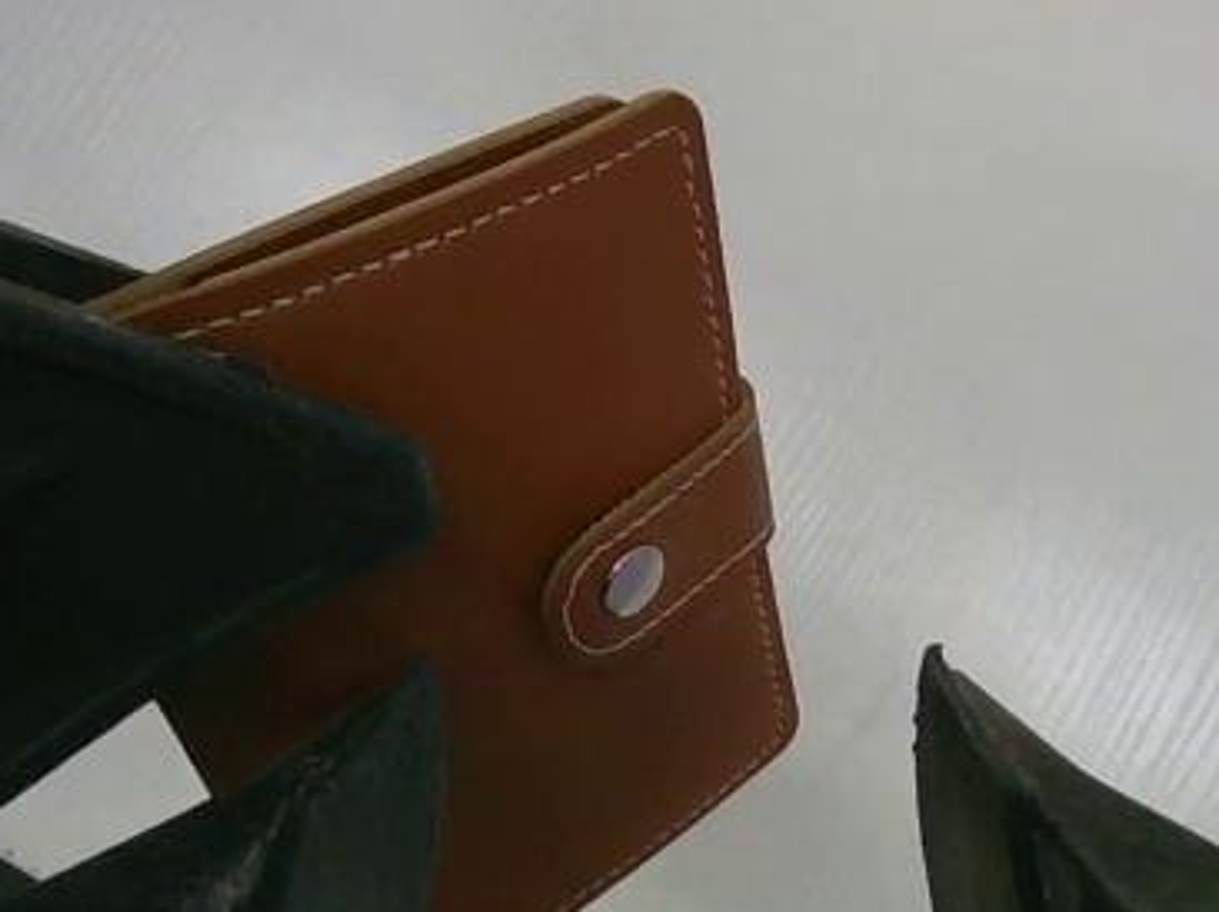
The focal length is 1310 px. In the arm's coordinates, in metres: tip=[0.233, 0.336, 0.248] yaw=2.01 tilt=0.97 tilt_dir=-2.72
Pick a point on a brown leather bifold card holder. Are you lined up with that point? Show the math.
Brown leather bifold card holder: pixel (507, 301)
Spot straight below the gripper: (679, 699)
Offset right in the picture ≈ -0.016 m
Offset up in the picture ≈ 0.043 m
Picture right, in the arm's axes = (cos(yaw), sin(yaw)) = (cos(2.01), sin(2.01)) = (-0.425, 0.905)
Picture up, in the arm's axes = (-sin(yaw), cos(yaw)) = (-0.905, -0.425)
Move = offset right * picture right + offset up * picture up = -0.016 * (-0.425, 0.905) + 0.043 * (-0.905, -0.425) = (-0.032, -0.033) m
Goal = tip + move = (0.233, 0.336) + (-0.032, -0.033) = (0.201, 0.303) m
Distance to move = sqrt((-0.032)^2 + (-0.033)^2) = 0.046 m
Lined up (within 0.02 m)? 0.046 >= 0.02, so no
